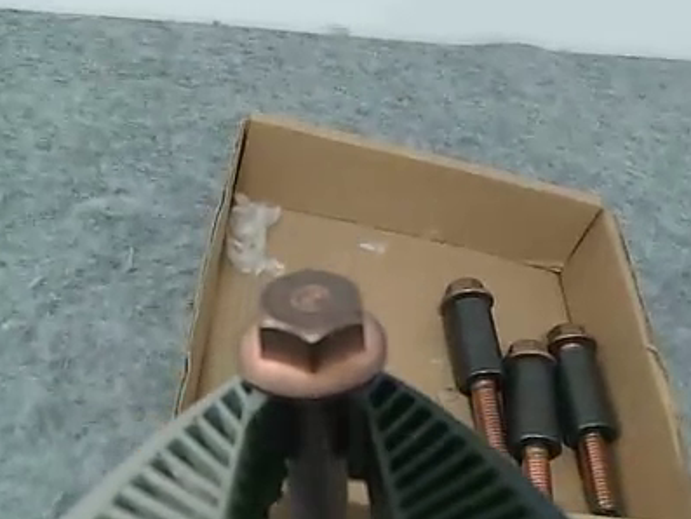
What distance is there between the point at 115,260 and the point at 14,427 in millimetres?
77

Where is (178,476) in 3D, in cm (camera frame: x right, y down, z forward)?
(-2.0, 2.6, 9.6)

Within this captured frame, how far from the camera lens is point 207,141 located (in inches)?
14.35

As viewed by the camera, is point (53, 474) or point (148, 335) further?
point (148, 335)

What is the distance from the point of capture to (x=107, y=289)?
28.4 cm

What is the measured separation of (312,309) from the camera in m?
0.11

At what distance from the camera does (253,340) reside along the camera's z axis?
109 millimetres

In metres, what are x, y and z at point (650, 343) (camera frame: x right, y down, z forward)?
(0.108, 0.030, 0.274)

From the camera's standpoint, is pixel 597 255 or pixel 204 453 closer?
pixel 204 453

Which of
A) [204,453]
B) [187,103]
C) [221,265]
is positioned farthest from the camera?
[187,103]

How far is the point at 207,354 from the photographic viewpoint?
0.881ft

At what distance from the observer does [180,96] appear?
0.39m

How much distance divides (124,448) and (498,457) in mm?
170

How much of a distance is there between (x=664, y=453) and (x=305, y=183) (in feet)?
0.55

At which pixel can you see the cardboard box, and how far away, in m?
[406,195], 0.325 m

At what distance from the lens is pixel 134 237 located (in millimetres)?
306

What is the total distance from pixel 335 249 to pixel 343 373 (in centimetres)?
21.7

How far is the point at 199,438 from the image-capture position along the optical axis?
0.10 metres

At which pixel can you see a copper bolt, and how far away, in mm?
[308,385], 105 mm
